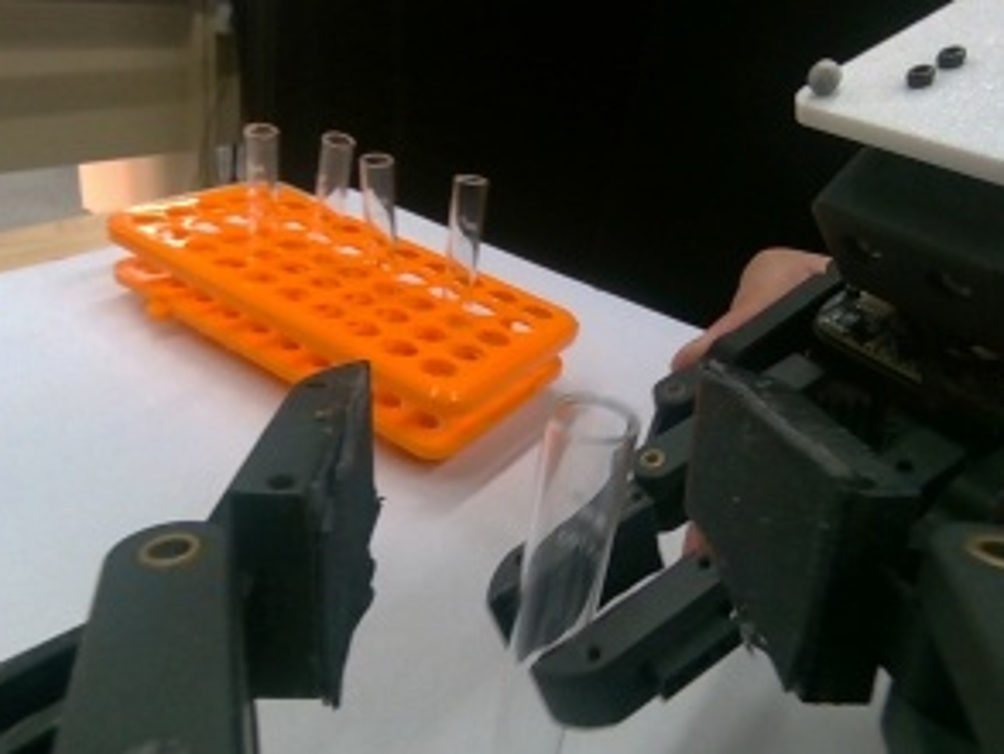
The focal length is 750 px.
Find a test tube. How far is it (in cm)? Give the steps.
Position in the image: (584, 471)
Endpoints: (522, 588), (593, 602)
Size in pixels = sqrt((593 - 522)^2 + (602 - 588)^2) = 72 px
Real size: about 1.3 cm
Distance = focal length * real size / size in pixels = 750 * 1.3 / 72 = 13.5 cm
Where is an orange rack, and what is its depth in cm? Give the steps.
Position in the image: (258, 265)
Endpoints: (119, 217), (526, 398)
Size in pixels = sqrt((526 - 119)^2 + (398 - 217)^2) = 445 px
Real size: about 24.6 cm
Distance = focal length * real size / size in pixels = 750 * 24.6 / 445 = 41.5 cm
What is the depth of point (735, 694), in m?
0.265
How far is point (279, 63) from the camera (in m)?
1.385
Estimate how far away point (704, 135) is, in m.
1.034
